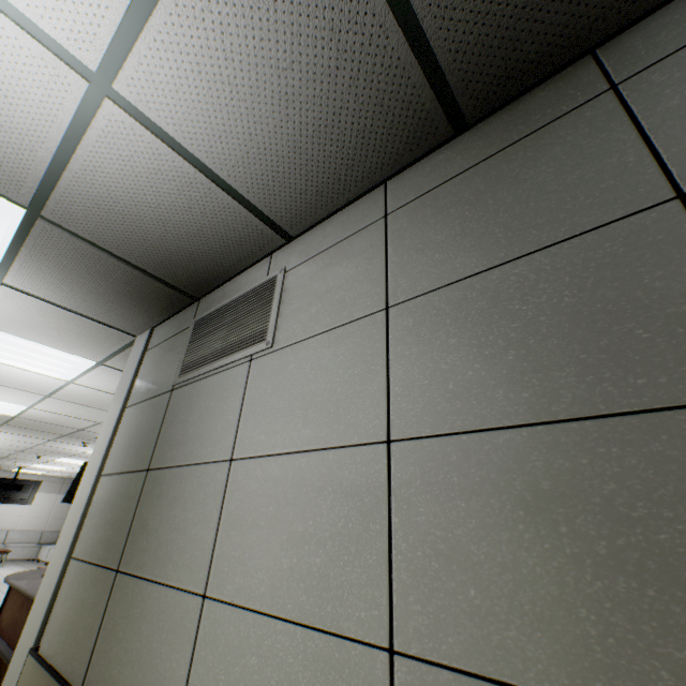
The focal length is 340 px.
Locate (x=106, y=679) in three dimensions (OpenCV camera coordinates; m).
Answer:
(-1.00, 1.42, 1.45)

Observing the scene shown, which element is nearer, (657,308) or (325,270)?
(657,308)

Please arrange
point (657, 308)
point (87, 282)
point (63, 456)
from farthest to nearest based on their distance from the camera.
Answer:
point (63, 456) → point (87, 282) → point (657, 308)

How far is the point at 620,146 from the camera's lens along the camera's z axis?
95 centimetres

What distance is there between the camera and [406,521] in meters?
0.91

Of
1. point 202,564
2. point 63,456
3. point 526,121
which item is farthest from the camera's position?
point 63,456

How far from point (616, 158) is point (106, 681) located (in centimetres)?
265

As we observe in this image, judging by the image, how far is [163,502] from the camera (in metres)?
1.73

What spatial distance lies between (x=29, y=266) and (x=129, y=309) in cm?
63

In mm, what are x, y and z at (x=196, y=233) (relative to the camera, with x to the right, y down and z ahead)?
(-826, -620, 1937)

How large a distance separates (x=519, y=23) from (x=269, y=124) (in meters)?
0.91

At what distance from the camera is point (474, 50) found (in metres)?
1.14

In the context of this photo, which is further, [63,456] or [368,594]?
[63,456]

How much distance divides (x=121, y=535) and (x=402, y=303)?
1.96 m

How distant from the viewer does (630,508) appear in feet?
2.13

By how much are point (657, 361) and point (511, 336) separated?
0.30 meters

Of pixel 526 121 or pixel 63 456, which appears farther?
pixel 63 456

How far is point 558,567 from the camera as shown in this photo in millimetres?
680

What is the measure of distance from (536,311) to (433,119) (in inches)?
35.9

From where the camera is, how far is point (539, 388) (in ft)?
2.73

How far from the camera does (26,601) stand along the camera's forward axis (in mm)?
3268

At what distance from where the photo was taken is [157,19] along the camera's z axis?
3.66ft

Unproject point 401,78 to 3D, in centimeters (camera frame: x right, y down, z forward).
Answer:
(21, -94, 123)
